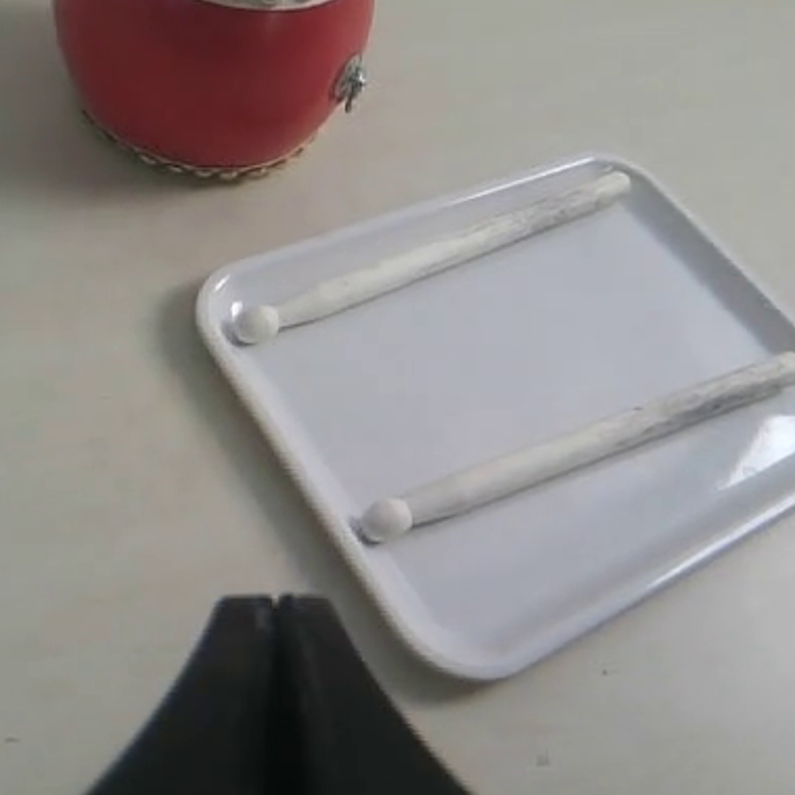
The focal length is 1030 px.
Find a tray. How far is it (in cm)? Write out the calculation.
Location: (616, 308)
Edge pixels: (434, 201), (666, 584)
Size in the image = sqrt((666 - 434)^2 + (584 - 201)^2) = 448 px
Real size: about 20.0 cm
Distance from the camera = focal length * real size / size in the image = 1030 * 20.0 / 448 = 46.0 cm
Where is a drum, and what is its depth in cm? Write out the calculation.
Location: (210, 55)
Edge pixels: (65, 60), (360, 60)
Size in the image = 360 - 65 = 295 px
Real size: about 12.7 cm
Distance from the camera = focal length * real size / size in the image = 1030 * 12.7 / 295 = 44.3 cm
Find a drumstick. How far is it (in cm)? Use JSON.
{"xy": [503, 475], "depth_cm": 40.2}
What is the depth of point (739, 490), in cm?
42.5
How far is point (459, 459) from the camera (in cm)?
40.6
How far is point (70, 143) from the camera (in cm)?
46.4
